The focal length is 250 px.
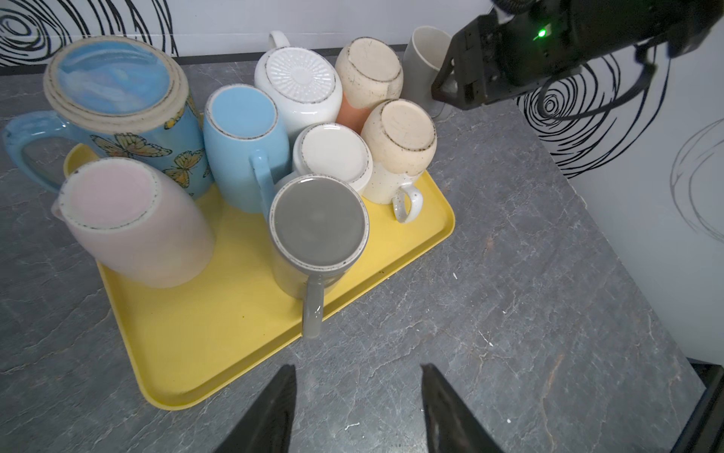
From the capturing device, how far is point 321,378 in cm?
25.7

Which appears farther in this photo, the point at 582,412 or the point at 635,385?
the point at 635,385

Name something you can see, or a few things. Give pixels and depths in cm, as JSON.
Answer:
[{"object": "tray", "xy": [219, 337], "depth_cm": 24.2}, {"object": "upside-down grey mug", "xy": [319, 224], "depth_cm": 19.0}]

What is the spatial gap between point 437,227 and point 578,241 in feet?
0.913

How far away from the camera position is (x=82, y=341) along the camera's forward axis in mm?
215

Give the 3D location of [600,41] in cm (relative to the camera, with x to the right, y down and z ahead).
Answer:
(16.6, -12.2, 17.4)

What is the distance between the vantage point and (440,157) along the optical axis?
412 millimetres

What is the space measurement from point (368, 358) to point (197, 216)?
0.705 ft

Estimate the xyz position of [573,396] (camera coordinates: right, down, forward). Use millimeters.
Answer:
(281, 202, 330)

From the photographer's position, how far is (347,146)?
261mm

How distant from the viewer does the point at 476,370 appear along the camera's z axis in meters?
0.306

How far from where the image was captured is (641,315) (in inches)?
16.40

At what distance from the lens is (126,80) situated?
184 millimetres

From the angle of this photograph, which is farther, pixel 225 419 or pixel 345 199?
pixel 225 419

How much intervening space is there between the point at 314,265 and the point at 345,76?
0.729 feet

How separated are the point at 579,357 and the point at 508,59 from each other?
377mm

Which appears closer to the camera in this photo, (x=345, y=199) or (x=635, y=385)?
(x=345, y=199)

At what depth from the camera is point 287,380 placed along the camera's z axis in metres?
0.083
